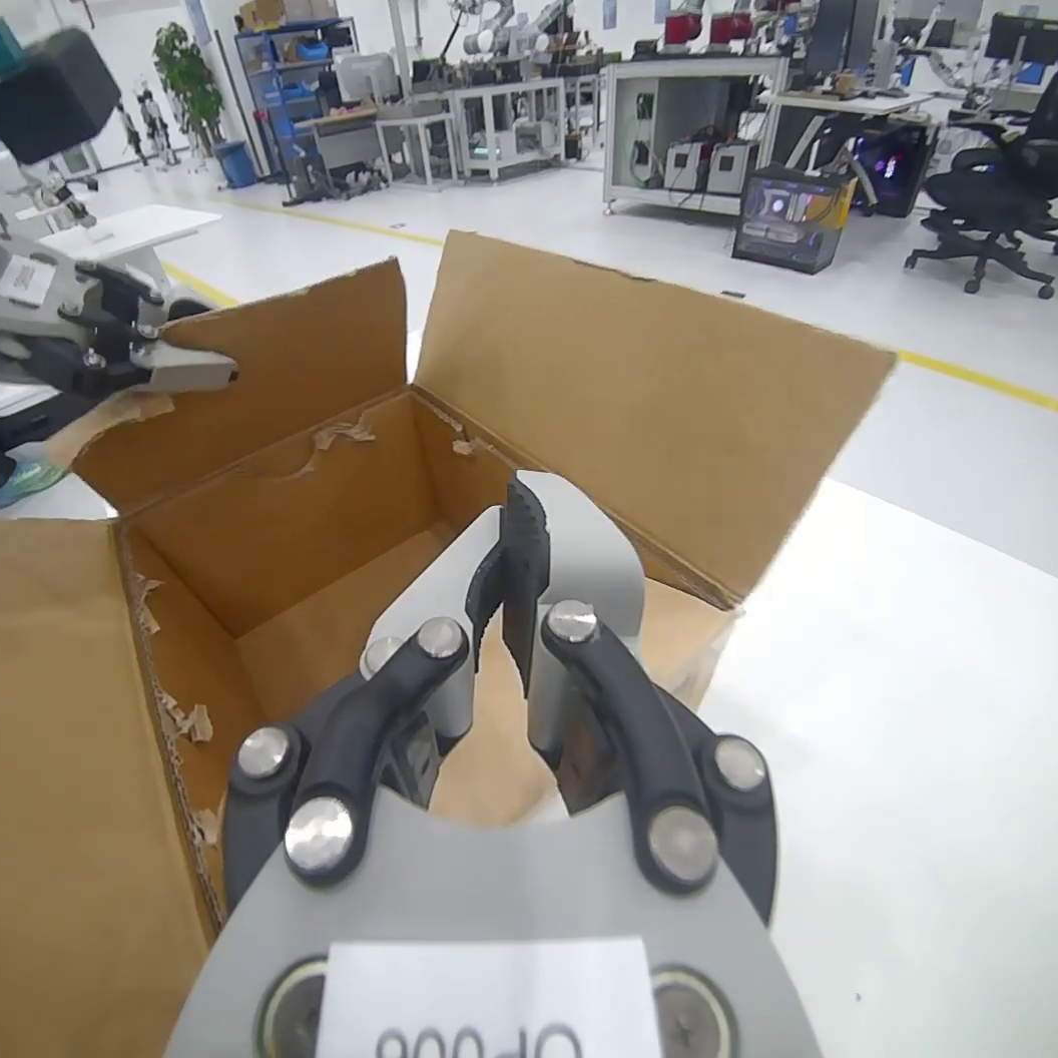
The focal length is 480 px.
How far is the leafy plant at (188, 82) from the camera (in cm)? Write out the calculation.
Actual size: about 118.2 cm
Endpoints: (164, 28), (215, 142)
Size in the image = sqrt((215 - 164)^2 + (142 - 28)^2) = 125 px
Depth = focal length * actual size / size in the image = 480 * 118.2 / 125 = 453.9 cm
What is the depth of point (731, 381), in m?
0.22
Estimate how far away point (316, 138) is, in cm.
435.0
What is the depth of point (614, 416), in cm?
26.7
